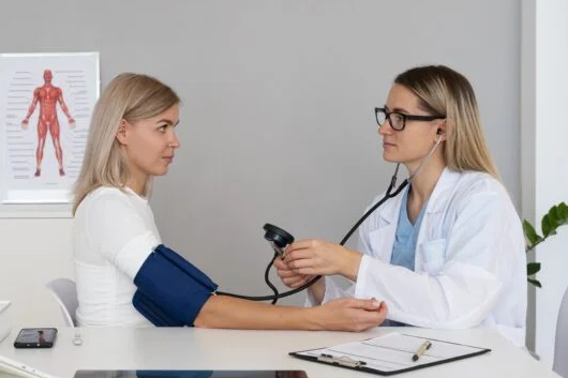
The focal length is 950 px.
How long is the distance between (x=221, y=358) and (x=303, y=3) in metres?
2.70

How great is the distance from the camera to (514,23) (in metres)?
4.44

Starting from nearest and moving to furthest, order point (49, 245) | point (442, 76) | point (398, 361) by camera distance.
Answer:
1. point (398, 361)
2. point (442, 76)
3. point (49, 245)

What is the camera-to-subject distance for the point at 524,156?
14.3 feet

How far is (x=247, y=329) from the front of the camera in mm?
2326

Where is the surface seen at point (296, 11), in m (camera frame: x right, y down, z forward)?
(0.06, -0.83, 4.41)

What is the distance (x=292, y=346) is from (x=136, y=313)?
54cm

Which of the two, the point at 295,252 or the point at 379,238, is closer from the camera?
the point at 295,252

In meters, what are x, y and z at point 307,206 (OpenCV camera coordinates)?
(0.11, 0.08, 4.41)

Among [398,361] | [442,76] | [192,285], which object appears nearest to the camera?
[398,361]

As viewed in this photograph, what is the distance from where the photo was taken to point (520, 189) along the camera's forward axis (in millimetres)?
4435

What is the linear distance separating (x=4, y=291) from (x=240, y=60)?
4.86ft

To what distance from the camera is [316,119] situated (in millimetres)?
4403

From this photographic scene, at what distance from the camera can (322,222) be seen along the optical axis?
4.42 metres

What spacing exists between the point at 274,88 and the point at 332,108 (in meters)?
0.28

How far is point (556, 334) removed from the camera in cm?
258

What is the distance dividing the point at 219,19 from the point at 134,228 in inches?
84.8

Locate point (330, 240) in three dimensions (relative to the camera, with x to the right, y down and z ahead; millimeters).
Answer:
(217, 239, 4413)

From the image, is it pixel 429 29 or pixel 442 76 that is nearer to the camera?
pixel 442 76

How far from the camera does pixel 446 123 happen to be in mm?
2904

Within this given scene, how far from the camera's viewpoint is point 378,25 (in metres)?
4.41

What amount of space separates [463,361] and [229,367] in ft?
1.61

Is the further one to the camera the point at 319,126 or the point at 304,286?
the point at 319,126
